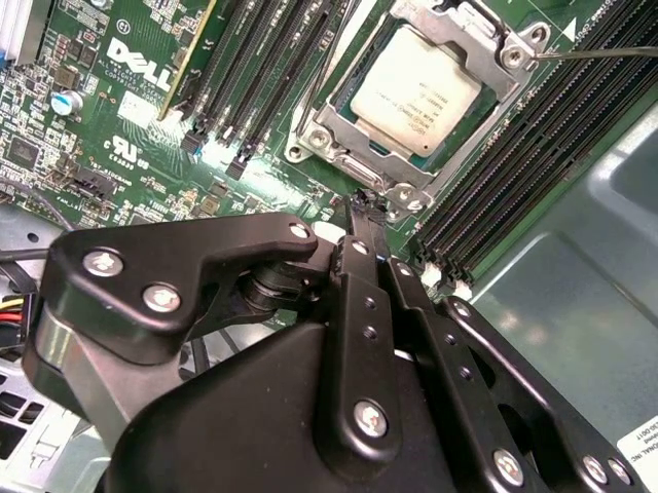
Input: How far do you reckon the green motherboard seen at column 122, row 103 is from the silvery cpu cover seen at column 326, row 112?
A) 169 mm
B) 86 mm
Output: B) 86 mm
Input: How far do you reckon the thin metal lever seen at column 608, row 53 is from pixel column 518, row 255?
A) 69 mm
B) 146 mm
C) 212 mm
D) 100 mm
Output: D) 100 mm
Input: How far do you reckon pixel column 414, row 251 is from pixel column 277, row 392?
A) 141 mm
B) 292 mm
Output: A) 141 mm
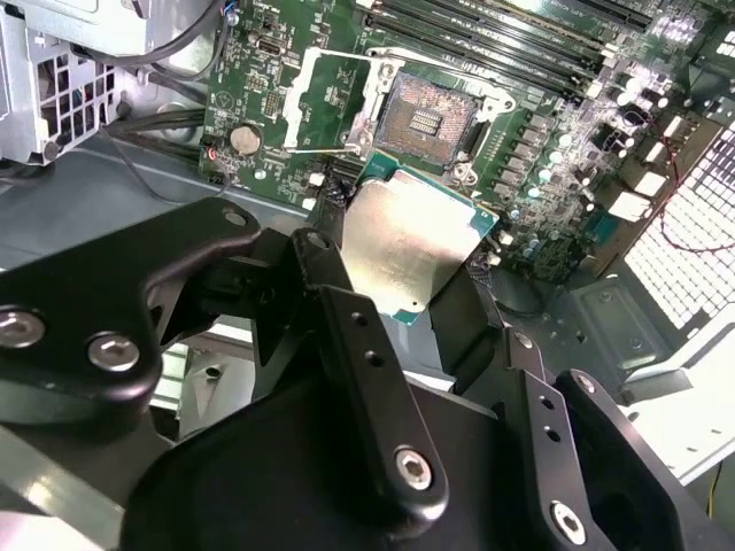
Input: How far do you reckon pixel column 536, row 355 is from the cpu cover seen at column 327, row 102?
A) 237 mm
B) 120 mm
Output: A) 237 mm
Input: How far do you reckon pixel column 340, row 90 is from pixel column 337, row 255?
A) 424 mm
B) 216 mm
Output: B) 216 mm
Input: How far do you reckon pixel column 188, row 257 is from pixel column 582, row 347?
A) 277 mm
B) 585 mm
C) 403 mm
Output: A) 277 mm
